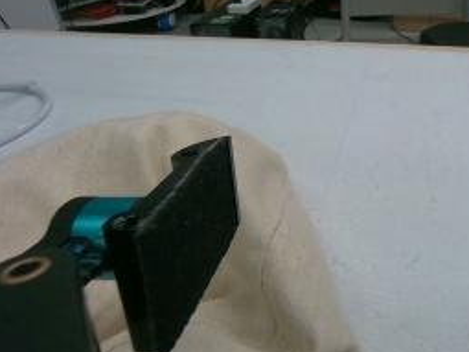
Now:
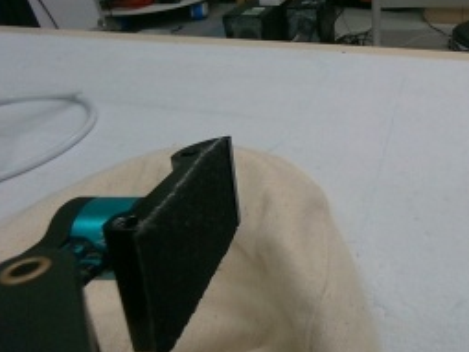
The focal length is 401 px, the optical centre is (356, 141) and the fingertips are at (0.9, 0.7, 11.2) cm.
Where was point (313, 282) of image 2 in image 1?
[268, 235]
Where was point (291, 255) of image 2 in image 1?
[248, 211]
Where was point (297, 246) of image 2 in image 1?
[251, 197]
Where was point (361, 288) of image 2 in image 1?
[321, 249]
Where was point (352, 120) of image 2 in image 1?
[315, 103]
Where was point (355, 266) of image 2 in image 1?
[316, 230]
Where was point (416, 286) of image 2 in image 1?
[375, 245]
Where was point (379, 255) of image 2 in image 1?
[339, 219]
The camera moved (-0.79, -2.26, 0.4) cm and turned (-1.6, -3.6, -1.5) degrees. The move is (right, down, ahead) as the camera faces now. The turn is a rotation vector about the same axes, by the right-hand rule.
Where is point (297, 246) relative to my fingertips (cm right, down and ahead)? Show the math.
Same point in image 1: (251, 197)
Lens distortion: small
With the camera's turn undone = (251, 197) rotated by (1.6, 3.6, 1.5) degrees = (277, 183)
Parallax in y = 183 - 246 = -63 px
Pixels from centre = 183 - 141 = 42 px
Depth = (focal length * move down - pixels from centre * move ahead) / parallax = (401 * (-2.26) - 42 * 0.4) / (-63) = (-906.26 - 16.8) / (-63) = -923.06 / (-63) = 14.7 cm
Right of the camera = (x - centre x) * depth / focal length = (297 - 356) * 14.7 / 401 = -2.2 cm
Down from the camera = (y - centre y) * depth / focal length = (246 - 141) * 14.7 / 401 = 3.8 cm
Offset = (right, down, depth) - fingertips = (-2.2, 3.8, 14.7) - (0.9, 0.7, 11.2) = (-3.1, 3.1, 3.5) cm
Between the fingers? no
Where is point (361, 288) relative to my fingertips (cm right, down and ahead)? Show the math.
Same point in image 1: (321, 249)
Lens distortion: small
With the camera's turn undone = (321, 249) rotated by (1.6, 3.6, 1.5) degrees = (344, 236)
Parallax in y = 236 - 288 = -52 px
Pixels from centre = 236 - 141 = 95 px
Depth = (focal length * move down - pixels from centre * move ahead) / parallax = (401 * (-2.26) - 95 * 0.4) / (-52) = (-906.26 - 38) / (-52) = -944.26 / (-52) = 18.2 cm
Right of the camera = (x - centre x) * depth / focal length = (361 - 356) * 18.2 / 401 = 0.2 cm
Down from the camera = (y - centre y) * depth / focal length = (288 - 141) * 18.2 / 401 = 6.7 cm
Offset = (right, down, depth) - fingertips = (0.2, 6.7, 18.2) - (0.9, 0.7, 11.2) = (-0.7, 6.0, 7.0) cm
Between the fingers? no
